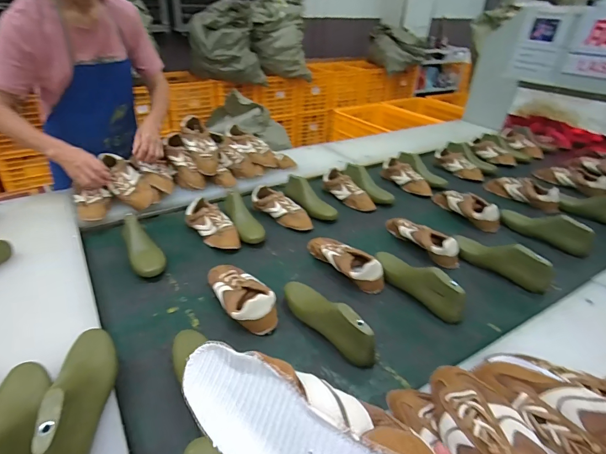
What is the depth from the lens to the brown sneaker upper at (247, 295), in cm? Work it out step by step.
Edge pixels: (208, 271), (277, 322)
Physical size across the line of sight: about 19.0 cm
Size in the image = sqrt((277 - 208)^2 + (322 - 271)^2) = 86 px
Focal length: about 370 px
Depth = focal length * physical size / size in the image = 370 * 19.0 / 86 = 81.7 cm
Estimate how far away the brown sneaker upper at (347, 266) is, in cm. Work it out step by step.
Edge pixels: (311, 239), (383, 289)
Physical size across the line of sight: about 22.0 cm
Size in the image = sqrt((383 - 311)^2 + (289 - 239)^2) = 88 px
Depth = focal length * physical size / size in the image = 370 * 22.0 / 88 = 92.5 cm
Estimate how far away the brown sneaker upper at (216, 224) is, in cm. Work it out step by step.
Edge pixels: (191, 202), (238, 249)
Physical size across the line of sight: about 18.9 cm
Size in the image = sqrt((238 - 191)^2 + (249 - 202)^2) = 66 px
Depth = focal length * physical size / size in the image = 370 * 18.9 / 66 = 106.0 cm
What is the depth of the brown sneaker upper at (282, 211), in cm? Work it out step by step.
Edge pixels: (252, 190), (312, 229)
Physical size across the line of sight: about 22.2 cm
Size in the image = sqrt((312 - 252)^2 + (229 - 190)^2) = 72 px
Depth = focal length * physical size / size in the image = 370 * 22.2 / 72 = 114.1 cm
